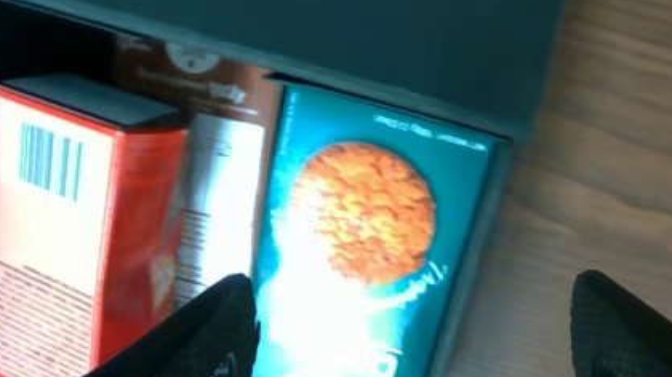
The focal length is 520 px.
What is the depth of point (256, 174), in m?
0.216
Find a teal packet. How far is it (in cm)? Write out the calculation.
Position in the image: (376, 179)
Edges: (259, 244), (453, 278)
Size in pixels = √((453 - 259)² + (278 - 244)²) = 197 px
Actual size ≈ 7.6 cm
Depth = focal length × actual size / size in pixels = 520 × 7.6 / 197 = 20.1 cm
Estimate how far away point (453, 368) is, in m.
0.251
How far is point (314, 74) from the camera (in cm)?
15.2
